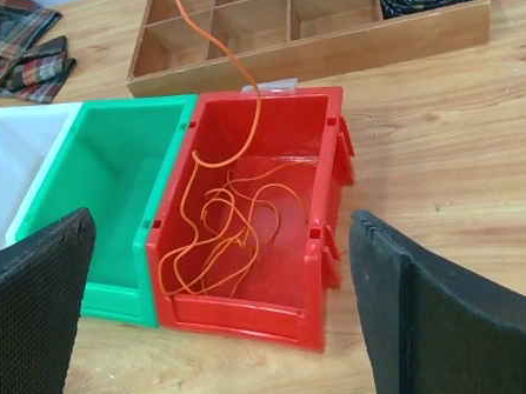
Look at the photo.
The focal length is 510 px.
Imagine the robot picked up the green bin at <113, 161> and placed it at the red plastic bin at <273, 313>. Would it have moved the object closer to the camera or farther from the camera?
closer

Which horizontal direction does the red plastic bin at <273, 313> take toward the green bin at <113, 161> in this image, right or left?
left

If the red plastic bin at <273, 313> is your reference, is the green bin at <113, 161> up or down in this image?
up

